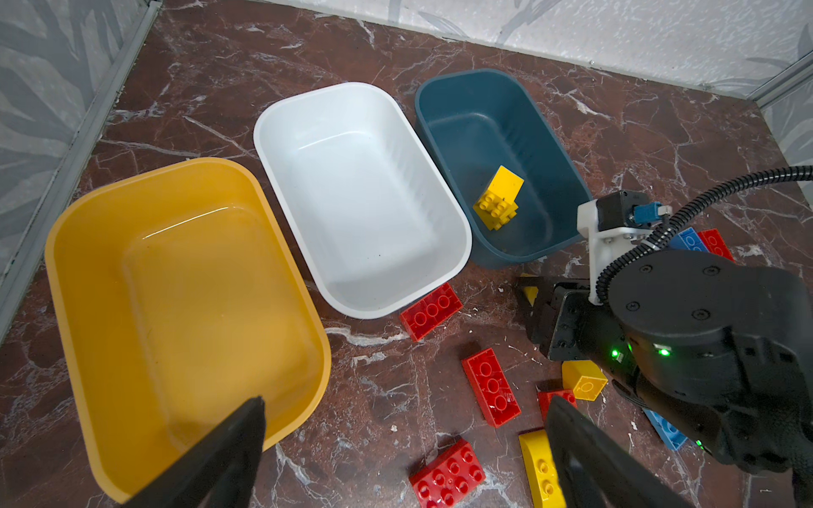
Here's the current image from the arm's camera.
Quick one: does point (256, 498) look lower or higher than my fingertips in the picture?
lower
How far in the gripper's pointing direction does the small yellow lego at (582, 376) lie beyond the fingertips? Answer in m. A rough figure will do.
approximately 0.15 m
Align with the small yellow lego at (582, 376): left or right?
right
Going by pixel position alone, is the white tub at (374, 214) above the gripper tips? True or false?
true
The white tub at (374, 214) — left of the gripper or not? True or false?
true
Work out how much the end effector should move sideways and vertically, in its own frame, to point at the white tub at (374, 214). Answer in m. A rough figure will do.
left 0.03 m, then down 0.03 m
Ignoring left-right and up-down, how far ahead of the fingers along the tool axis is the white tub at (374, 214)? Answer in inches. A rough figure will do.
approximately 11 in
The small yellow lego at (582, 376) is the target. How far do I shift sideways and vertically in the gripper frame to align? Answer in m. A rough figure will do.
right 0.19 m, then down 0.16 m
